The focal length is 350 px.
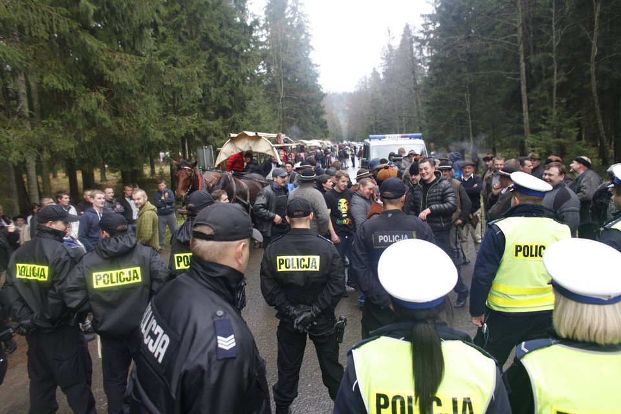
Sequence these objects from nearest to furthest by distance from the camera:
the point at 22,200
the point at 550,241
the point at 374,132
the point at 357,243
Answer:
the point at 550,241
the point at 357,243
the point at 22,200
the point at 374,132

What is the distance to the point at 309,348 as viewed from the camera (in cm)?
470

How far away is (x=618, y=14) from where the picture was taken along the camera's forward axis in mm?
14961

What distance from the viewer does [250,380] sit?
1616 mm

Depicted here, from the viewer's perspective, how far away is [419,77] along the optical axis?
3984cm

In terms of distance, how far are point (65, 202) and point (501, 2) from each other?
24.1 meters

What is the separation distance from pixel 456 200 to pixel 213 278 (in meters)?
4.34

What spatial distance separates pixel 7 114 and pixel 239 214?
29.3 feet

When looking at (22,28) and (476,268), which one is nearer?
(476,268)

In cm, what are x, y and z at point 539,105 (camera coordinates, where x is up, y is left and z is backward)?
(596, -1350, -2059)

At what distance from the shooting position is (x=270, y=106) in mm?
35000

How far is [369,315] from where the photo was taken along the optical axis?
135 inches

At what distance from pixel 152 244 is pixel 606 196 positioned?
748 centimetres

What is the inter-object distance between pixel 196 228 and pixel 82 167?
15990mm

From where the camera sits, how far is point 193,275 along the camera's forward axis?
1.77 meters

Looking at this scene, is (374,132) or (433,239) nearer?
(433,239)

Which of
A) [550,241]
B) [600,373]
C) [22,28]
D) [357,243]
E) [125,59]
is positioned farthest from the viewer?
[125,59]

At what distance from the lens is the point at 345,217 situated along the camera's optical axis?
621cm

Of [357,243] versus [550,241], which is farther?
[357,243]

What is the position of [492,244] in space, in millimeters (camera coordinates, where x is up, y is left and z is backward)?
(-314, -1537, -2953)

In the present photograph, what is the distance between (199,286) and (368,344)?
84cm

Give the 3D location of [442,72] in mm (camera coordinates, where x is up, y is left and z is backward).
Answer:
(11368, -11149, -29625)

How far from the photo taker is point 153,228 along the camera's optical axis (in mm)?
6863
